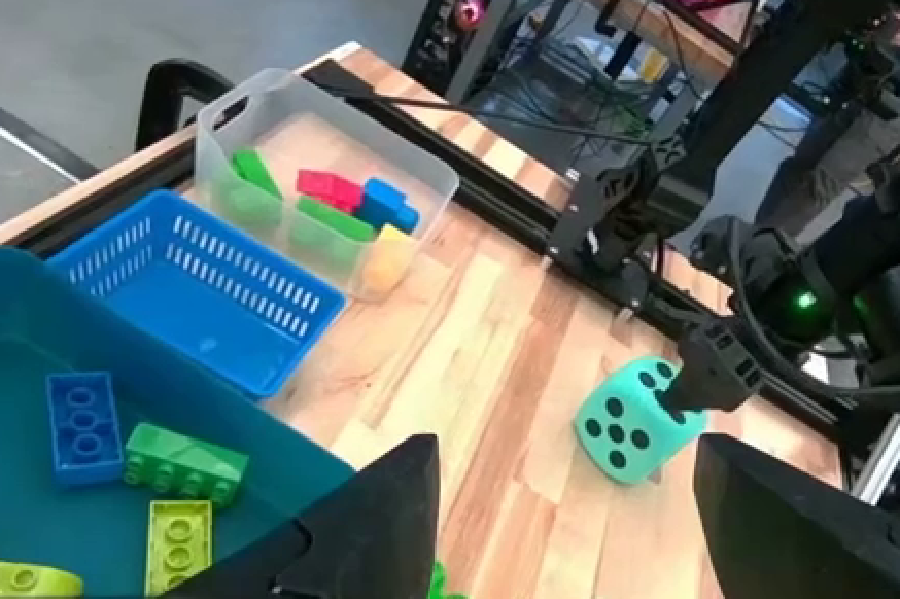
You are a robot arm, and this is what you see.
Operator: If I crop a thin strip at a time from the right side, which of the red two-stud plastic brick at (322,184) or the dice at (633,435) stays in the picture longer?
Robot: the red two-stud plastic brick
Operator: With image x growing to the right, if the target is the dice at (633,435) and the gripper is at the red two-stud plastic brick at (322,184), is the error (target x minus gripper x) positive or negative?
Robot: positive
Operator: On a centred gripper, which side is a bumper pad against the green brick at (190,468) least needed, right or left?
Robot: right
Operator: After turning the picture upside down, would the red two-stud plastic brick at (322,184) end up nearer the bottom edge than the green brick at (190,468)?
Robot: yes
